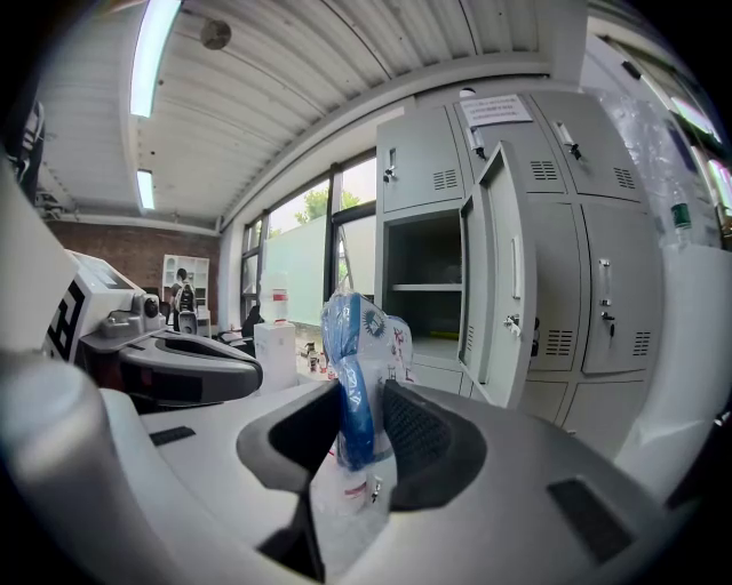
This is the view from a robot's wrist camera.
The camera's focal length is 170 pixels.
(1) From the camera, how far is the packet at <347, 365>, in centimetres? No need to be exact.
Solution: Approximately 11 cm.
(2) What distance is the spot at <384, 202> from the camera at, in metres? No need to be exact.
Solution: Approximately 0.55 m.
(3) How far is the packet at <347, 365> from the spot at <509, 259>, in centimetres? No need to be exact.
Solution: Approximately 29 cm.
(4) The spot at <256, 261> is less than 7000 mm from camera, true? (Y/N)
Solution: Y.
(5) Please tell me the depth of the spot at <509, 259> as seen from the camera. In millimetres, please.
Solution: Approximately 226 mm.
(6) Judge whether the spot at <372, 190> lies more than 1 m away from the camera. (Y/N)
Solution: Y.
